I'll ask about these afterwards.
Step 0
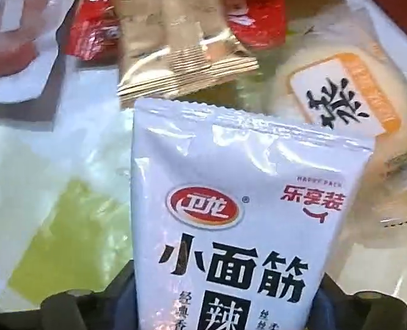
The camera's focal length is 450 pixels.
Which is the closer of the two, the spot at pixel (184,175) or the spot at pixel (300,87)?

the spot at pixel (184,175)

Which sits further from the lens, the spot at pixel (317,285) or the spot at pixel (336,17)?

the spot at pixel (336,17)

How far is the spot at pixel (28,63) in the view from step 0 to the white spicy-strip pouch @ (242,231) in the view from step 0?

around 12.9 centimetres

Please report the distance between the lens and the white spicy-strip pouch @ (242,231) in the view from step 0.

around 10.9 centimetres

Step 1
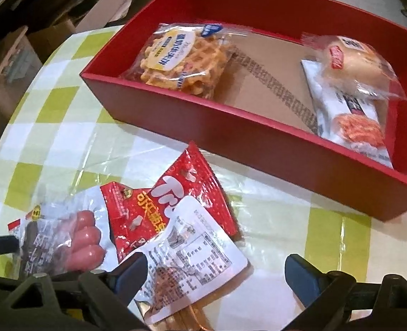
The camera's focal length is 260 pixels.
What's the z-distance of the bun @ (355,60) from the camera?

around 17.2 centimetres

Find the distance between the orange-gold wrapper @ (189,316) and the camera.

around 16.2 centimetres

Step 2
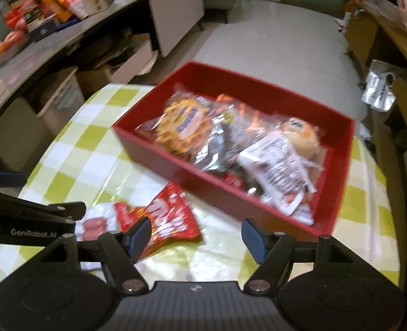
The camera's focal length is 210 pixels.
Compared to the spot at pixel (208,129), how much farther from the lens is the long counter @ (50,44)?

around 8.8 centimetres

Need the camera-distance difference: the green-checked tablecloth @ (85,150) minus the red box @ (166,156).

around 10.4 centimetres

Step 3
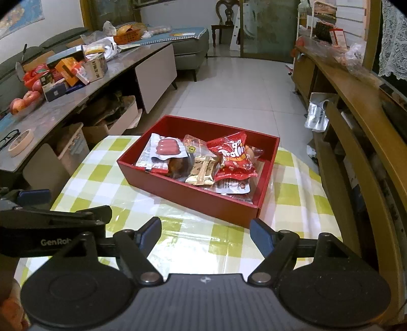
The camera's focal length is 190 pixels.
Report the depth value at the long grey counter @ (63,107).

around 43.9 centimetres

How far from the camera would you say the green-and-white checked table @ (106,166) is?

around 43.0 centimetres

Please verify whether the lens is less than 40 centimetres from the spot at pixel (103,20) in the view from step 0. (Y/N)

Y

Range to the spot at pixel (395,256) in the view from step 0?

around 16.3 centimetres

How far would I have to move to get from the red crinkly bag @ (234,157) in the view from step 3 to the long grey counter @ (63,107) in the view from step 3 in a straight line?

around 53.9 centimetres

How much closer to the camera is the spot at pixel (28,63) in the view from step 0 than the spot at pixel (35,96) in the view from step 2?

22.6 centimetres

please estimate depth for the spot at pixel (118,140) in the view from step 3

around 49.9 centimetres

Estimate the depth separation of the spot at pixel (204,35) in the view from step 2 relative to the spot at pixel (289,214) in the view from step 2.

around 86.3 centimetres

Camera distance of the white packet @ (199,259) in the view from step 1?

around 16.6 centimetres

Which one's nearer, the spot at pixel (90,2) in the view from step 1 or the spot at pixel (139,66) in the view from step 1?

the spot at pixel (139,66) in the view from step 1

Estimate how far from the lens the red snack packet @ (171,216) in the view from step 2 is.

around 22.9 centimetres

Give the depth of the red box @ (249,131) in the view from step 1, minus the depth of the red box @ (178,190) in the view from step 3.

-14.3 centimetres

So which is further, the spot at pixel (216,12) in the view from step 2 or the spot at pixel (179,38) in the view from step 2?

the spot at pixel (216,12) in the view from step 2

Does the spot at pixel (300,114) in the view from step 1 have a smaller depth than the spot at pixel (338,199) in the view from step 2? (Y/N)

N

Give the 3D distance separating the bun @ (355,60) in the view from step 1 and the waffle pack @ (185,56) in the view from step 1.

around 14.0 centimetres

